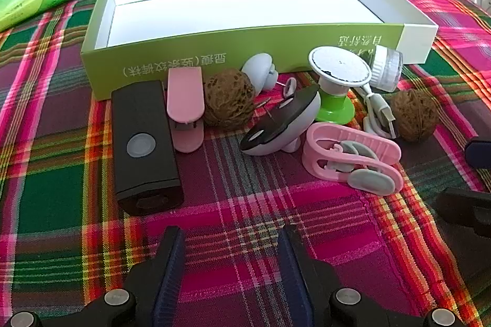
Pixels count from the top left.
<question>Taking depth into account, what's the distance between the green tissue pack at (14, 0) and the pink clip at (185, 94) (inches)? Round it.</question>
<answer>11 inches</answer>
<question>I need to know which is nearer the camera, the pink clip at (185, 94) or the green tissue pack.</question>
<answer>the pink clip</answer>
